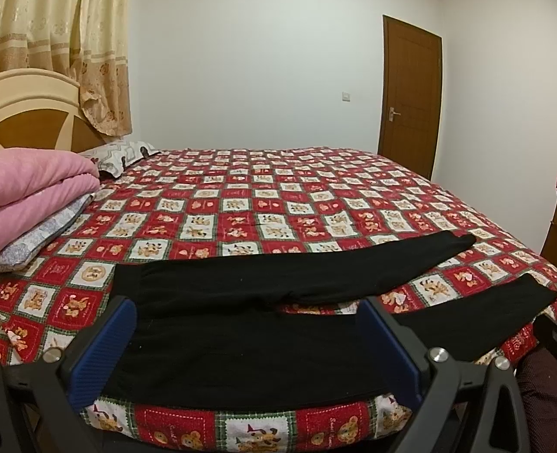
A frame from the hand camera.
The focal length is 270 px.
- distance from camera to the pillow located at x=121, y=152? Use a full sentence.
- The range from the camera to the pillow located at x=121, y=152 is 104.2 centimeters.
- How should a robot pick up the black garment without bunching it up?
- Grip it at two separate points along an edge, such as the waistband, and lift slowly so the fabric stays flat.
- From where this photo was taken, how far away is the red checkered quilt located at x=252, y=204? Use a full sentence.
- The red checkered quilt located at x=252, y=204 sits 77.2 centimeters from the camera.
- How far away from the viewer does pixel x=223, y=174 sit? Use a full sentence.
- The depth of pixel x=223, y=174 is 104.7 centimeters.
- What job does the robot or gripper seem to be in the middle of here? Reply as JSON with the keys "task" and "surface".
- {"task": "folding or arranging a piece of clothing", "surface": "bed"}
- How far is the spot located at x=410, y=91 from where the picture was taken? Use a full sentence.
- The spot located at x=410, y=91 is at a depth of 242.8 centimeters.
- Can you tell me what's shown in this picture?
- A black garment is spread out on a bed with a red and white teddy bear patterned cover, in a room with pale walls, a brown door and gold-coloured curtains.
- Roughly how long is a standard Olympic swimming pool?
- An Olympic swimming pool is 50 metres long.
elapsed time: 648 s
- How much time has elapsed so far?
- 648 seconds
